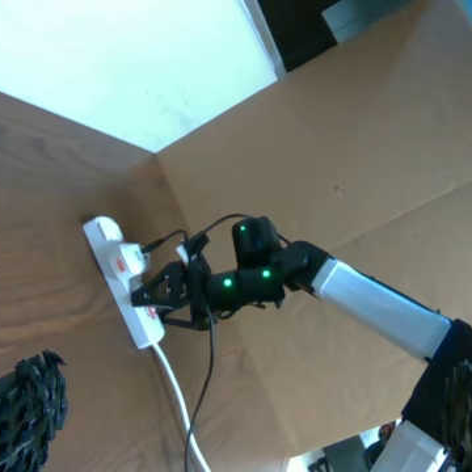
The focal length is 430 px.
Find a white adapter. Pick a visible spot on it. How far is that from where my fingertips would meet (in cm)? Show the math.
Where the fingertips would meet: pixel (251, 386), depth ≈ 9.5 cm
White adapter: pixel (123, 261), depth ≈ 60.9 cm
Forward = object depth - fingertip depth = 60.9 - 9.5 = 51.4 cm
Right of the fingertips ≈ -18.8 cm
Down from the fingertips ≈ 0.3 cm
Distance = √(forward² + right² + down²) = √(51.4² + (-18.8)² + 0.3²) = 54.7 cm
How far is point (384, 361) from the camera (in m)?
0.954
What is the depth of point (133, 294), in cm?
60.8
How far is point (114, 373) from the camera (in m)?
0.554
